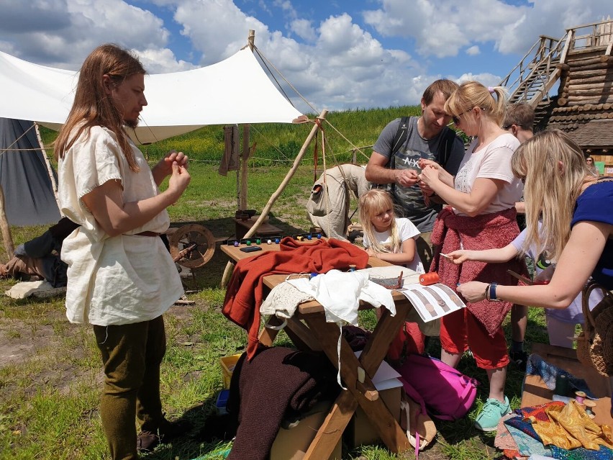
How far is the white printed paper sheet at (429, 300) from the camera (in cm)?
210.2
